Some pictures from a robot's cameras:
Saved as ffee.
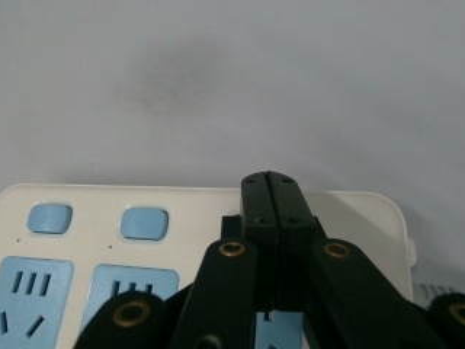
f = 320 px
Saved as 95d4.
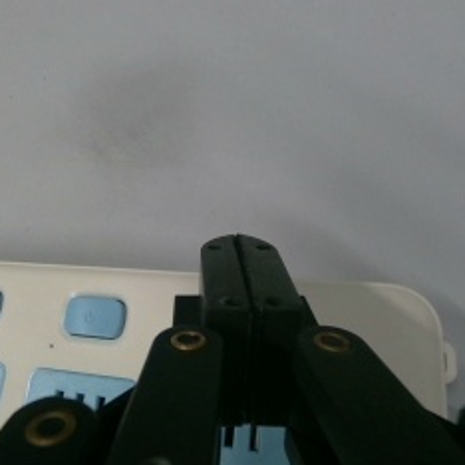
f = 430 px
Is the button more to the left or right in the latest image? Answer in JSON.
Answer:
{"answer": "left"}
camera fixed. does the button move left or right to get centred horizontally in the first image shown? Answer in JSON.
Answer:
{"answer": "right"}
